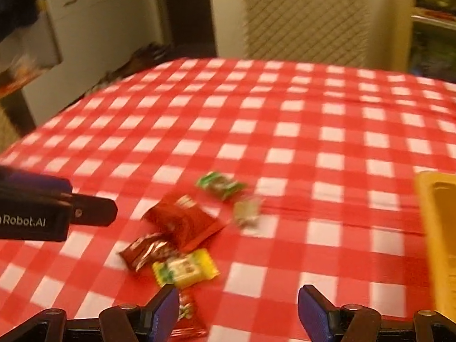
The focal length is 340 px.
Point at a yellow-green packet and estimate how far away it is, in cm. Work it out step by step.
Pixel: (186, 268)
Endpoints: (156, 280), (213, 261)
Size in the image = √((213 − 156)² + (280 − 261)²) = 60 px
Actual size ≈ 4.7 cm
Depth = focal length × actual size ÷ size in the image = 340 × 4.7 ÷ 60 = 26.6 cm
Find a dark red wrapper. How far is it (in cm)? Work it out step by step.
Pixel: (144, 251)
Endpoints: (124, 262), (170, 241)
Size in the image = √((170 − 124)² + (262 − 241)²) = 51 px
Actual size ≈ 4.2 cm
Depth = focal length × actual size ÷ size in the image = 340 × 4.2 ÷ 51 = 28.0 cm
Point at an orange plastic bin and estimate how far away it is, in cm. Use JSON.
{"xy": [438, 241], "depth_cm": 18.1}
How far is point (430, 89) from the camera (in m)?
0.47
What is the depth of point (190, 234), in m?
0.27
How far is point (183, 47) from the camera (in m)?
2.97
